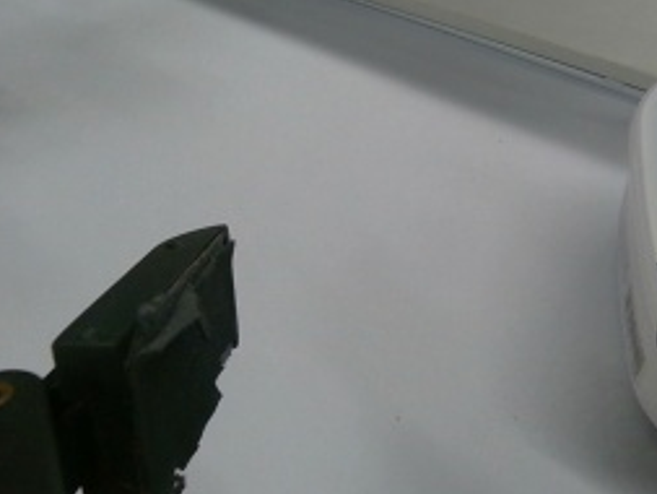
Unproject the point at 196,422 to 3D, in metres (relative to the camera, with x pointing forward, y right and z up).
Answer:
(0.079, -0.017, -0.023)

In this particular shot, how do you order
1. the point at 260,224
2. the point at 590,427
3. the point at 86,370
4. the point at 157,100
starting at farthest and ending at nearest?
the point at 157,100
the point at 260,224
the point at 590,427
the point at 86,370

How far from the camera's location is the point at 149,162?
0.30 m

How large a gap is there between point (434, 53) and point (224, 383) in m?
0.20

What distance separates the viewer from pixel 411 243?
0.768 ft

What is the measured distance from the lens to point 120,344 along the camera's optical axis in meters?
0.07

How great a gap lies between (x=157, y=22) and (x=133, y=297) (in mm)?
353

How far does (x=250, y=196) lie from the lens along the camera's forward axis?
27.1 centimetres

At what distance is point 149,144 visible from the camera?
1.020ft

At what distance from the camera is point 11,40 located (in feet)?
1.33

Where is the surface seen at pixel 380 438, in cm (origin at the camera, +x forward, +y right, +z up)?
(19.3, 1.8, -6.5)

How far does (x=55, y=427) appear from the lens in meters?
0.07

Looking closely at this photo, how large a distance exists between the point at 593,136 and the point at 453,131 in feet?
0.21

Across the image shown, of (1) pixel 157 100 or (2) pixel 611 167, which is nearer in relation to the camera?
(2) pixel 611 167

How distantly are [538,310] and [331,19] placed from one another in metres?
0.23

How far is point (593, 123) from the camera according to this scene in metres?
0.24

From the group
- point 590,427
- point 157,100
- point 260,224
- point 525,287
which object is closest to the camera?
point 590,427

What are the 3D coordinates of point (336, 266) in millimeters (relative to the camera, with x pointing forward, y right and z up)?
(237, 4, -8)

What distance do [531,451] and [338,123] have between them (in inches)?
7.00

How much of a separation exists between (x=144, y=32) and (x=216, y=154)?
0.14 metres

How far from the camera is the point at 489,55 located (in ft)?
0.94

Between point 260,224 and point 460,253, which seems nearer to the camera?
point 460,253

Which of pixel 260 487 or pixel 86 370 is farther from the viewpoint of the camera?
pixel 260 487
